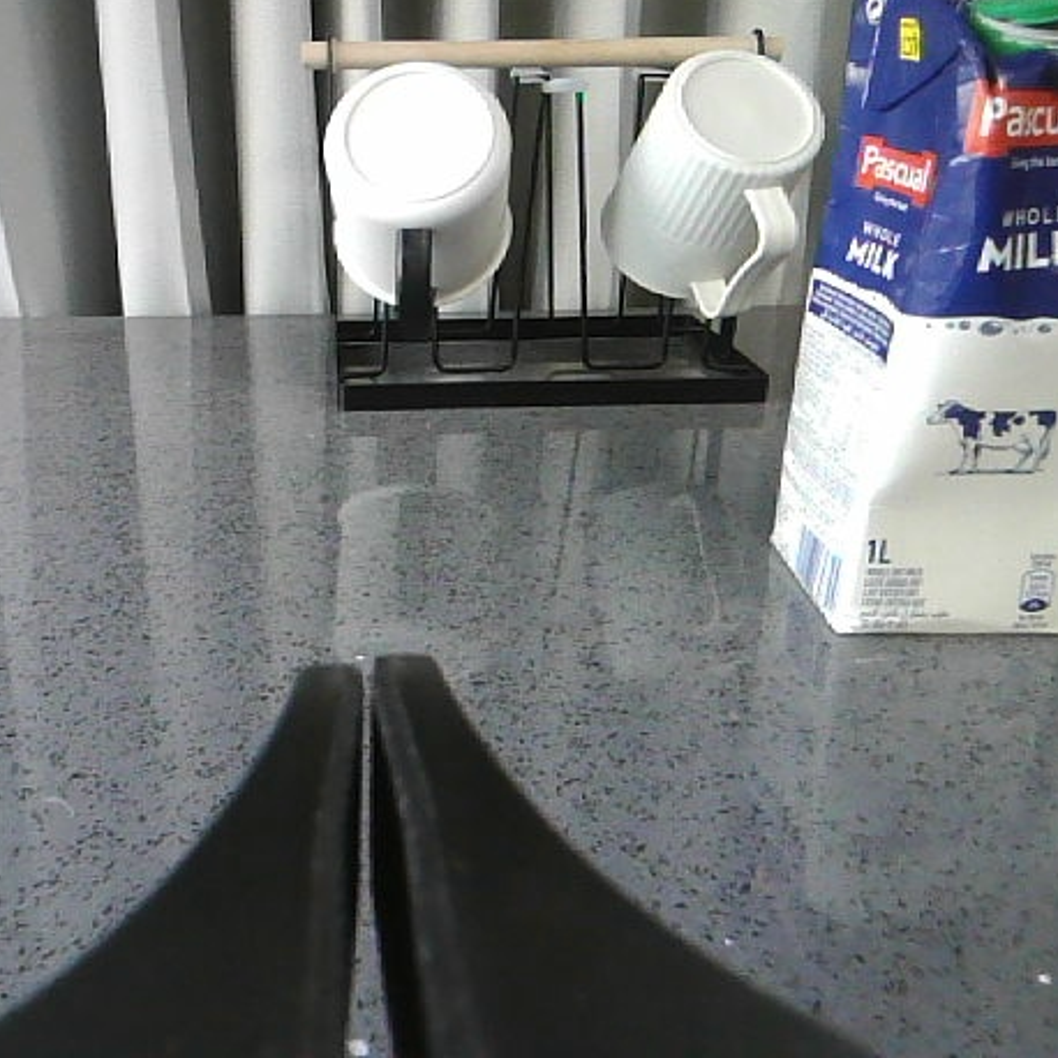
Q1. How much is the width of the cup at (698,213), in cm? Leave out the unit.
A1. 8.5

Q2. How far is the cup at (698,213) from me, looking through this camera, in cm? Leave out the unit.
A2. 53.2

